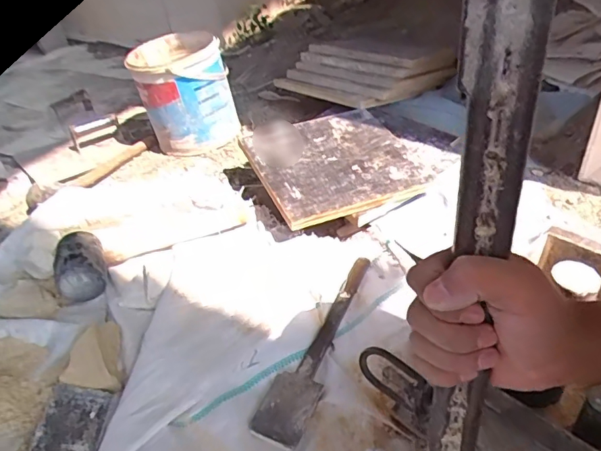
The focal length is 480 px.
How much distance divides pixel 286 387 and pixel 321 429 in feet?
0.202

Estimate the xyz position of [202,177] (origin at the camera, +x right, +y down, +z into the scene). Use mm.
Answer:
(-170, -84, 845)

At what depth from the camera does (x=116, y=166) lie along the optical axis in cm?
89.4

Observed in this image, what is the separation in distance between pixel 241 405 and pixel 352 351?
143 millimetres

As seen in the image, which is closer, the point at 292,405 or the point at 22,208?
the point at 292,405

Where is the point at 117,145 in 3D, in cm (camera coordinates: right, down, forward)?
(-36.2, -15.9, 96.0)

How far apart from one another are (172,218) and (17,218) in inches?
11.44

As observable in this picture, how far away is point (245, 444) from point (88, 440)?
0.163 m

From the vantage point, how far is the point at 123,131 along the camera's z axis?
3.245 ft

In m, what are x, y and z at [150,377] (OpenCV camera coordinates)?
(-0.165, 0.168, 0.535)

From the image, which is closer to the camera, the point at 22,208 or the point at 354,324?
the point at 354,324

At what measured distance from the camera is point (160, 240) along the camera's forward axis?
73.0cm

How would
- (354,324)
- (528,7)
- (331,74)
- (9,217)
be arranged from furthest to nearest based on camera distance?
(331,74)
(9,217)
(354,324)
(528,7)

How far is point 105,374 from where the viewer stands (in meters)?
0.552

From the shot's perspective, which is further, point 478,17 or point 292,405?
point 292,405

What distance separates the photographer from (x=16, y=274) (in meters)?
0.732

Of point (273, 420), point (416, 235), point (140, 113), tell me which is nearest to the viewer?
point (273, 420)

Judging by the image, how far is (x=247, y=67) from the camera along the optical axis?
1.230 meters

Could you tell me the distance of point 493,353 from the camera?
0.277 meters

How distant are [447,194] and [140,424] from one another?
0.527 m

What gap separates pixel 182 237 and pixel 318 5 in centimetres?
109.1

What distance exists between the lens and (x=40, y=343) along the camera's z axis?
62.2 centimetres

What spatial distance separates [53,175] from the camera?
88.1 cm
